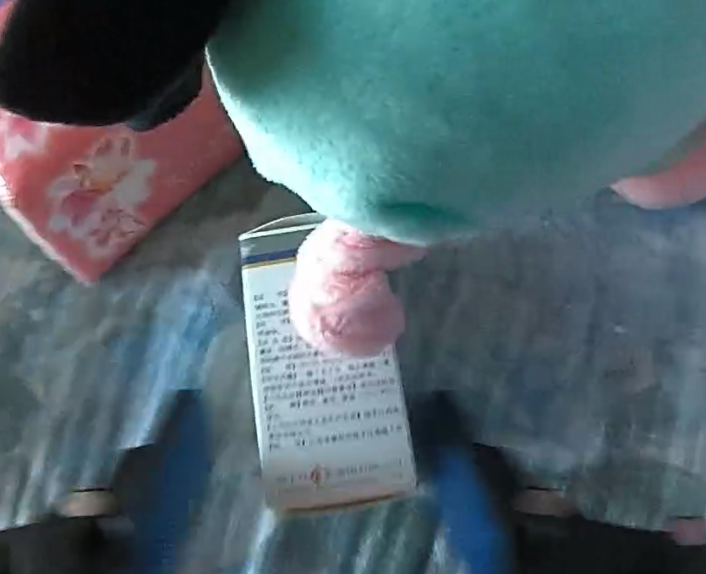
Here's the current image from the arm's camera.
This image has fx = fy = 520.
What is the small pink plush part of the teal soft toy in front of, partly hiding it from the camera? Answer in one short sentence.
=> It is in front of a white box with printed text.
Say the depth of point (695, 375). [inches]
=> About 4.7 inches from the camera.
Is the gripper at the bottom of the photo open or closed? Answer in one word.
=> Open
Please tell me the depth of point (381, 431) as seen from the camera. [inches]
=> It's 3.8 inches away.
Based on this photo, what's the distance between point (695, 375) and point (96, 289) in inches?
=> Around 6.5 inches.
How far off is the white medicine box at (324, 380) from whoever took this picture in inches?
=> I'd estimate 3.9 inches.
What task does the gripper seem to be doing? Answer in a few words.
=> Reaching to pick up the white box
